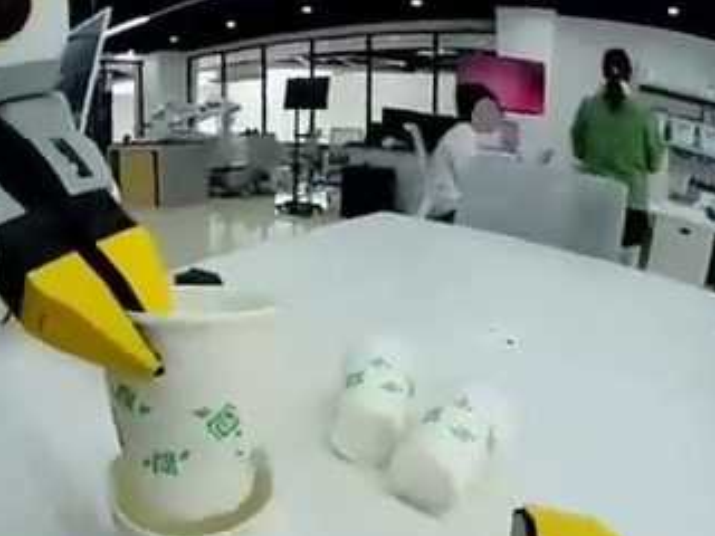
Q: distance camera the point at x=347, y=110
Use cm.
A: 545 cm
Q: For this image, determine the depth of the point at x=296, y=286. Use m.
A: 0.69 m
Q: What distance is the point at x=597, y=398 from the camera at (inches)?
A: 18 in
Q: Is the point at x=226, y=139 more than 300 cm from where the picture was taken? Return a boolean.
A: true
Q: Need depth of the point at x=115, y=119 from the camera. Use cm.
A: 489 cm
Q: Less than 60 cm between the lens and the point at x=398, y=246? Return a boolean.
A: false
